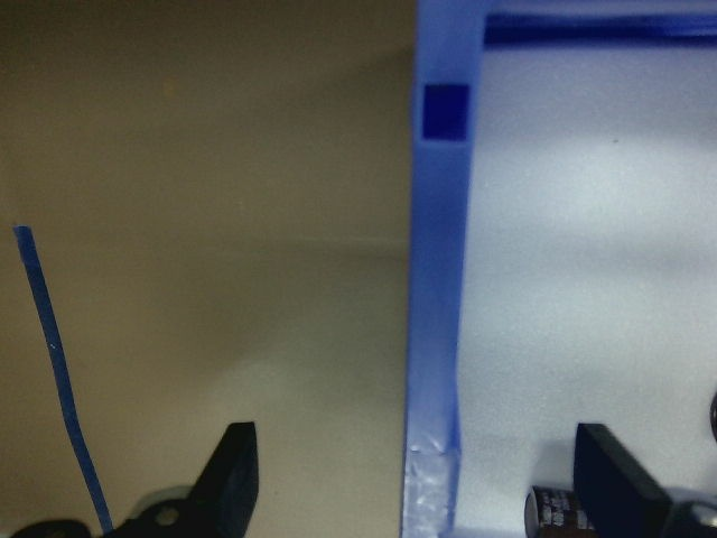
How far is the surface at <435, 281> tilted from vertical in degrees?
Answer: 87
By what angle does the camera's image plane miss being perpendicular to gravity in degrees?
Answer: 23
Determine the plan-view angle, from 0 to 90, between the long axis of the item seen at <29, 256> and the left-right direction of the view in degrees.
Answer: 88
